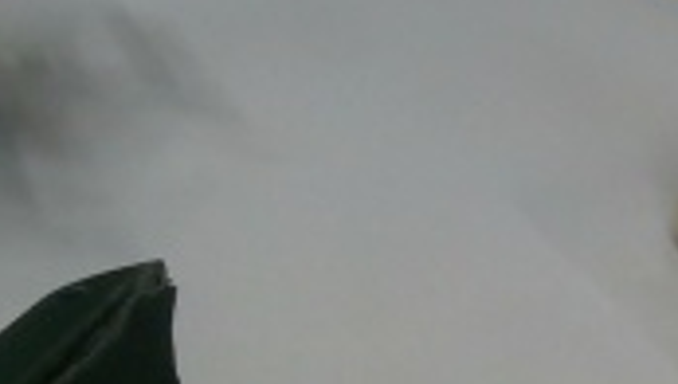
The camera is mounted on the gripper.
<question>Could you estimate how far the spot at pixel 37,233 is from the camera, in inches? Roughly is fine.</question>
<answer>~14 inches</answer>
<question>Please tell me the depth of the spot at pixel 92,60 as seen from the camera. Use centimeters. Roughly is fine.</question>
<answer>~47 centimeters</answer>
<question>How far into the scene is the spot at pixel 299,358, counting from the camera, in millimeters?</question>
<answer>~301 millimeters</answer>
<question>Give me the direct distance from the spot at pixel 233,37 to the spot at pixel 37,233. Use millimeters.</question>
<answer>~183 millimeters</answer>
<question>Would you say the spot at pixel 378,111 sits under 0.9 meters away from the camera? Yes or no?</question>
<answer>yes</answer>
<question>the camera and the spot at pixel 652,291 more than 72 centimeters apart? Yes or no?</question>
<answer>no</answer>
